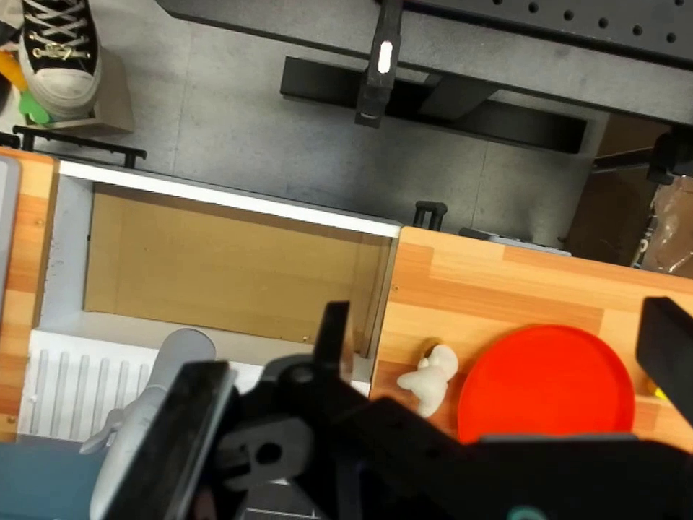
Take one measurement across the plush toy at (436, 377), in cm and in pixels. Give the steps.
Physical size ≈ 5.6 cm
Endpoints: (415, 396), (458, 359)
Size in pixels = √((458 − 415)² + (396 − 359)²) = 57 px
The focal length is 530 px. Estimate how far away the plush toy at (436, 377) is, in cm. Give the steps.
Depth = focal length × physical size / size in pixels = 530 × 5.6 / 57 = 52.1 cm
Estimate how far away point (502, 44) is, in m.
0.383
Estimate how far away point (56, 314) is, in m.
0.550
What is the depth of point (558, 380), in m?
0.553
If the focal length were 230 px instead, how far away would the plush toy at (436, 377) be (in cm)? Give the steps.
Depth = focal length × physical size / size in pixels = 230 × 5.6 / 57 = 22.6 cm
